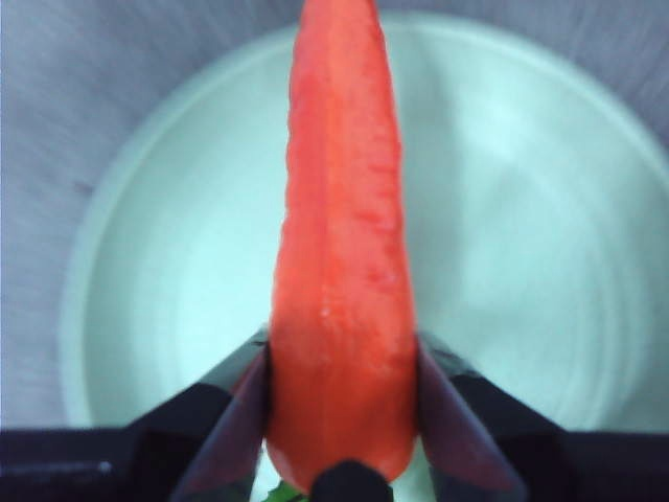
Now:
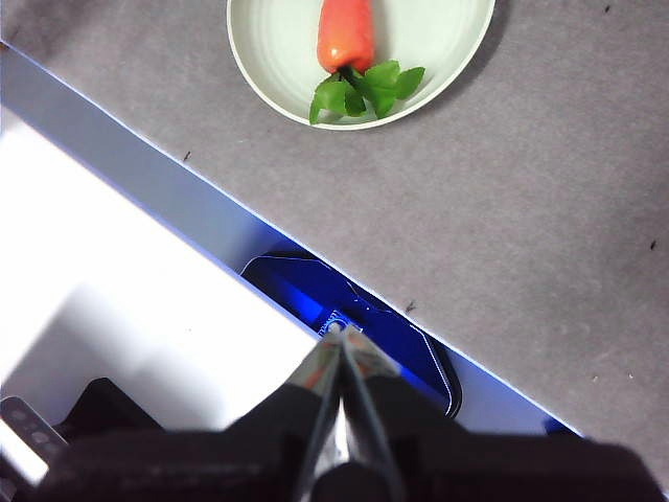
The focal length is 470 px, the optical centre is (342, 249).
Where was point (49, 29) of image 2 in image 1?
out of view
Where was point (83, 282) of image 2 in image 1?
out of view
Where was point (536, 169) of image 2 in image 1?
out of view
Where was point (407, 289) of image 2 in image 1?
out of view
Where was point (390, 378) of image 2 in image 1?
on the gripper
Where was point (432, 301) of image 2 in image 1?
out of view
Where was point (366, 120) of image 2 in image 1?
out of view
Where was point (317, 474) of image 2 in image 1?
on the gripper
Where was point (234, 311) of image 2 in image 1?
out of view
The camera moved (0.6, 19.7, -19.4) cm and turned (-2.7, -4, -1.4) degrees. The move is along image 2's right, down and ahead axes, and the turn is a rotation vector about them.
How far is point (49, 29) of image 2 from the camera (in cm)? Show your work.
Same point in image 1: out of view, so can't triangulate
Estimated depth ≈ 43.8 cm
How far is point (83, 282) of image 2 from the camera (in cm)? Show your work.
Same point in image 1: out of view, so can't triangulate
Estimated depth ≈ 40.4 cm
